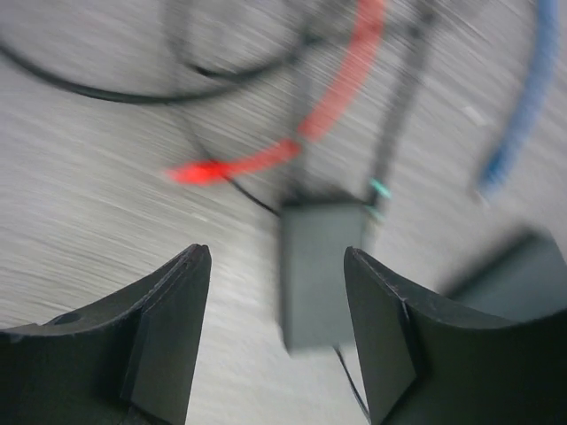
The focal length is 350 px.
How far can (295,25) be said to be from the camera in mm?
229

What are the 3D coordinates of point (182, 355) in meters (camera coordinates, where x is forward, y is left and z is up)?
(0.108, 0.032, -0.044)

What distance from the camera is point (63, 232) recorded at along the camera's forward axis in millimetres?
230

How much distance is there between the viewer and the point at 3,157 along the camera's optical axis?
21.4 centimetres

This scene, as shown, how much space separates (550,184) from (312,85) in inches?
8.73

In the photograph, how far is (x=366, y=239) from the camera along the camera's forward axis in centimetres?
24.4

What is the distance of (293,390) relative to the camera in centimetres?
28.7

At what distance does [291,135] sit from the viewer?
0.243 meters

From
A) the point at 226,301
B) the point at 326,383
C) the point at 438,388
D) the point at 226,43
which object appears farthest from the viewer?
the point at 326,383

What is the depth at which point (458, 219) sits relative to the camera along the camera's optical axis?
281 mm

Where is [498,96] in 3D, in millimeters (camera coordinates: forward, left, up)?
(265, -165, 91)

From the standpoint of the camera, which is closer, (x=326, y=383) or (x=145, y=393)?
(x=145, y=393)

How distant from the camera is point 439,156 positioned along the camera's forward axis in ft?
0.876

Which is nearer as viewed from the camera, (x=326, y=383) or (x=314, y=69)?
(x=314, y=69)

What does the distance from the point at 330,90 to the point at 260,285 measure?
15.0 cm

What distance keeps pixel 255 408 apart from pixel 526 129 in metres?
0.315

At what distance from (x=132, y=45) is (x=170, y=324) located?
191 mm

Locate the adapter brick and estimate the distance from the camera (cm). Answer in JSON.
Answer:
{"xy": [320, 270], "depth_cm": 23.7}
